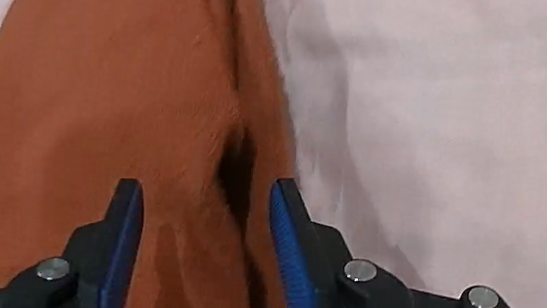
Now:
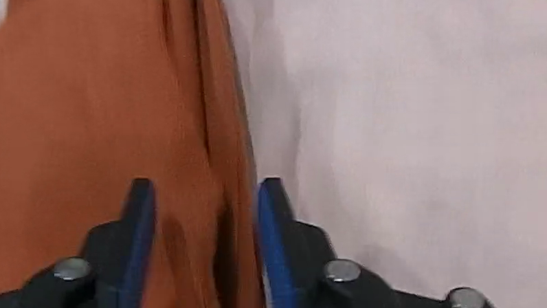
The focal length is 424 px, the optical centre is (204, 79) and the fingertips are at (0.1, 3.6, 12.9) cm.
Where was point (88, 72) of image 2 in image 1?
[111, 43]
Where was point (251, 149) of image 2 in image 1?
[288, 114]
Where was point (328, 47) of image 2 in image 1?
[368, 12]
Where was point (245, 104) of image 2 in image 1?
[281, 68]
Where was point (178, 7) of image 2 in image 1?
out of view
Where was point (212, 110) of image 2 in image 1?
[245, 75]
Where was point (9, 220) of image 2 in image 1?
[25, 198]
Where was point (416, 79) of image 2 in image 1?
[460, 46]
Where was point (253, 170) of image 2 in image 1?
[291, 136]
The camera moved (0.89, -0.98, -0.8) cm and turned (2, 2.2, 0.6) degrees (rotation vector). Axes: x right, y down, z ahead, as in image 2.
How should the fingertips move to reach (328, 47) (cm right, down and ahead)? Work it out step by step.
Same point in image 1: (368, 12)
Lens distortion: too large to triangulate
Depth by eye: about 18.6 cm
Right of the camera: about 5.6 cm
Down from the camera: about -1.4 cm
Offset = (right, down, depth) - fingertips = (5.6, -1.4, 18.6) - (0.1, 3.6, 12.9) = (5.5, -5.0, 5.7) cm
Between the fingers? no
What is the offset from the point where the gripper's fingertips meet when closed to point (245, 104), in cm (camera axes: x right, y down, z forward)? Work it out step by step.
Same point in image 1: (281, 68)
Lens distortion: small
Corrected for the turn = (281, 68) rotated by (-2, -2.2, -0.6) degrees = (264, 82)
Shift in y = 82 - 104 = -22 px
Pixels from centre = 82 - 79 = 3 px
Depth = (focal length * move down - pixels from centre * move ahead) / shift = (424 * (-0.98) - 3 * (-0.8)) / (-22) = (-415.52 - (-2.4)) / (-22) = -413.12 / (-22) = 18.8 cm
Right of the camera = (x - centre x) * depth / focal length = (245 - 204) * 18.8 / 424 = 1.8 cm
Down from the camera = (y - centre y) * depth / focal length = (104 - 79) * 18.8 / 424 = 1.1 cm
Offset = (right, down, depth) - fingertips = (1.8, 1.1, 18.8) - (0.1, 3.6, 12.9) = (1.7, -2.5, 5.9) cm
Between the fingers? no
